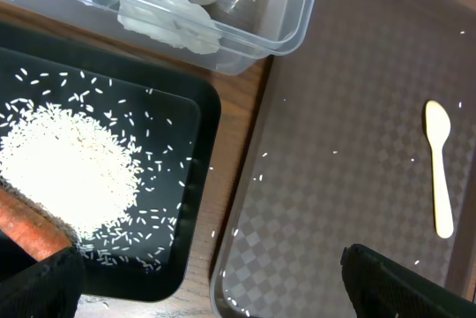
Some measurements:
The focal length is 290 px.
Teleop check — nudging the hand 20 centimetres forward, would it still be short of the dark brown serving tray @ [391, 54]? True or false?
true
sideways offset the dark brown serving tray @ [391, 54] vs gripper
right by 20.7 centimetres
To center the gripper on the yellow spoon @ [436, 116], go left or right?
right
In the picture from the camera on the wrist, what's the up/down difference between the dark brown serving tray @ [391, 54] and the gripper's direction line?
up by 3.7 centimetres
How far forward is the yellow spoon @ [436, 116], measured from the fingertips along where the gripper points?
25.2 centimetres
